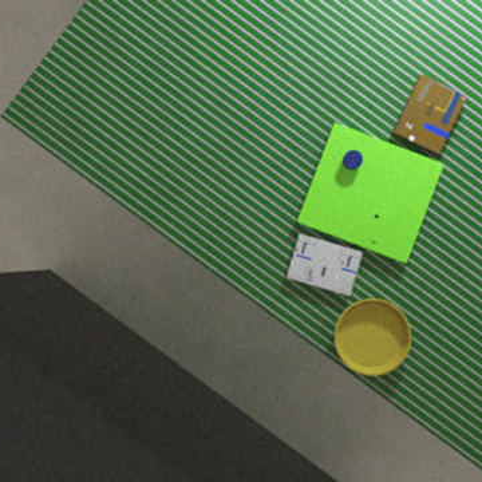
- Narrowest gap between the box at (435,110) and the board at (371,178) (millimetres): 9mm
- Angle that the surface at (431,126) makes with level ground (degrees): 0 deg
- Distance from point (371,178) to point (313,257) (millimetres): 134mm
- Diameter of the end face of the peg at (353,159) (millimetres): 26mm
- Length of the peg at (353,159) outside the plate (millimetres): 16mm
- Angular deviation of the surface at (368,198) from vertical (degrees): 90 deg
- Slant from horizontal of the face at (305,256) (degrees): 0 deg
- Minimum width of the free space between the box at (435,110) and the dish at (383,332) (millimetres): 213mm
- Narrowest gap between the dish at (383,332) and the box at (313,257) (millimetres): 12mm
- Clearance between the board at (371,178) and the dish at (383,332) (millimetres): 58mm
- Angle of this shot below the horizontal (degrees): 88 deg
